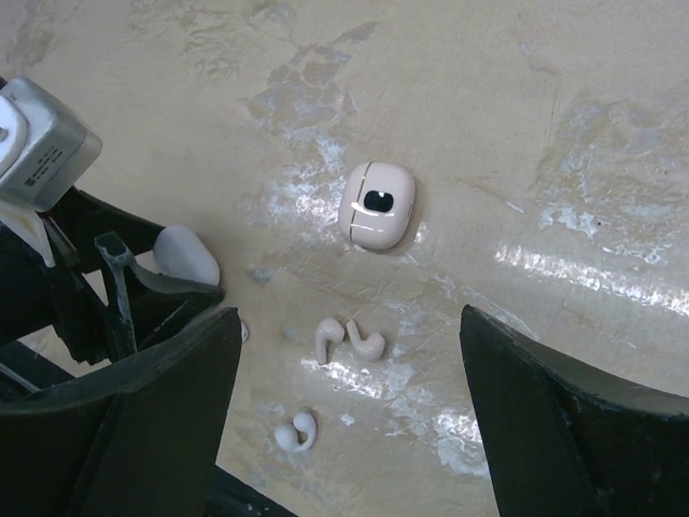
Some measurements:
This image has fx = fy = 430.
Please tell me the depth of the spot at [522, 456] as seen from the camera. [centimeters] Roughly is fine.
I'd estimate 9 centimeters.
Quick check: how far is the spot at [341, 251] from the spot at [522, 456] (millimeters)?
Around 205 millimeters, point to point.
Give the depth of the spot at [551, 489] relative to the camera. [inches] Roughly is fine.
Somewhere near 3 inches.
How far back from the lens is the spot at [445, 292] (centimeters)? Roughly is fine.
Its depth is about 26 centimeters.
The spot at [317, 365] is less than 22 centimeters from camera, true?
no
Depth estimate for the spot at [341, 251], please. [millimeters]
It's 286 millimeters away.
